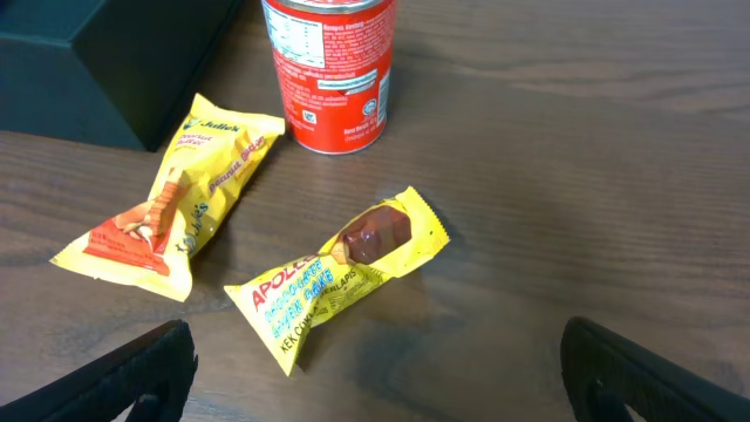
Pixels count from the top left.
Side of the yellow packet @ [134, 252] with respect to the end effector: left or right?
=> Left
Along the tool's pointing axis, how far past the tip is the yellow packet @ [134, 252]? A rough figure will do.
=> 78 millimetres
